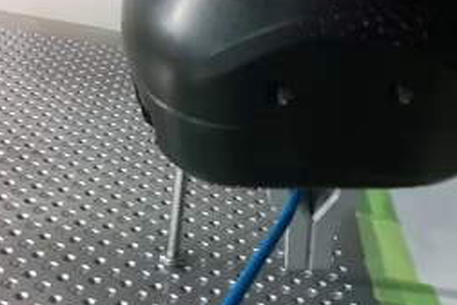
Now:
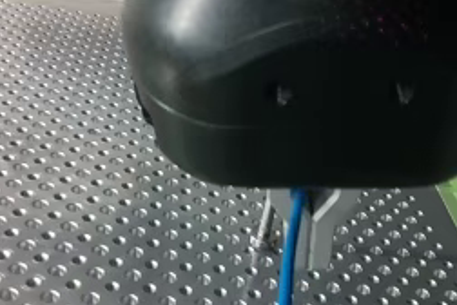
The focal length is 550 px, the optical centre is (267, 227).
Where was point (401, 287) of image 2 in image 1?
out of view
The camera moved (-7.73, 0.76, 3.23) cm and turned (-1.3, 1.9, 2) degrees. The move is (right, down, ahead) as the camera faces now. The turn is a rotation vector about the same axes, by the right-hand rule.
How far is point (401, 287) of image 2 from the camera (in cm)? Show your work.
Same point in image 1: out of view, so can't triangulate
Depth by eye ~ 35.0 cm
